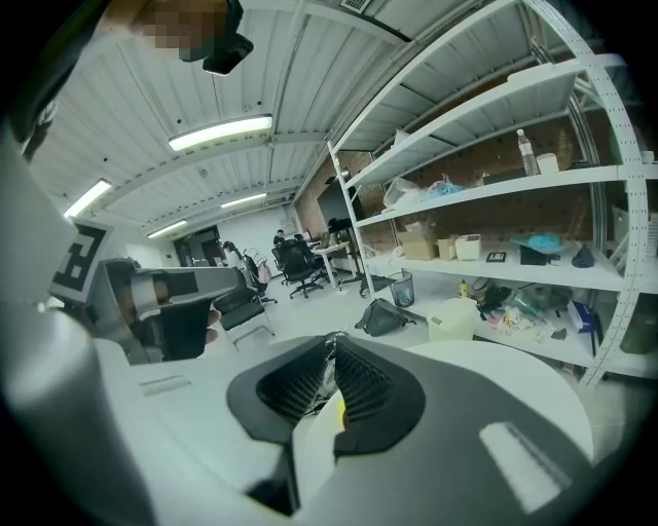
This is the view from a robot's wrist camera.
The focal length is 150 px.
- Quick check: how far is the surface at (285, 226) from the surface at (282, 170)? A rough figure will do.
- 2.0 m.
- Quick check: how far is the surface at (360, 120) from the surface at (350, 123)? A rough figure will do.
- 1.1 m.
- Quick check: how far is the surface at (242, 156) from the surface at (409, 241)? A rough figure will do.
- 2.9 m.
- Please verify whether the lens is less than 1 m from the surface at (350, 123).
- No.
